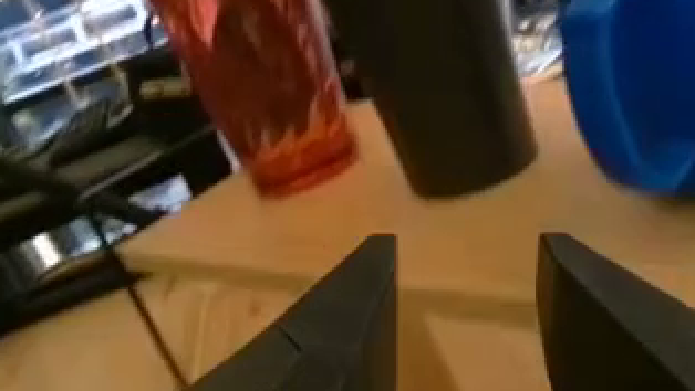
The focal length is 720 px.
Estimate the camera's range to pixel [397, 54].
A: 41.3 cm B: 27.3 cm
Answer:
B
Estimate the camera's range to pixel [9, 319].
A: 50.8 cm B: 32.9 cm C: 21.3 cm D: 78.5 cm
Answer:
D
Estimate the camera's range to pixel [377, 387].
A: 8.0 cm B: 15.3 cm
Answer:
A
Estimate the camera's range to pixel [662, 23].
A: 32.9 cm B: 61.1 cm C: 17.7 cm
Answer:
C
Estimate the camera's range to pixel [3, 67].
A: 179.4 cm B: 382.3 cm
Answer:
B
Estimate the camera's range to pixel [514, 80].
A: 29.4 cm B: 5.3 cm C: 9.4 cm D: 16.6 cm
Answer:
A
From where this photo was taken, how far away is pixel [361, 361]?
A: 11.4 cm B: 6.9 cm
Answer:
B
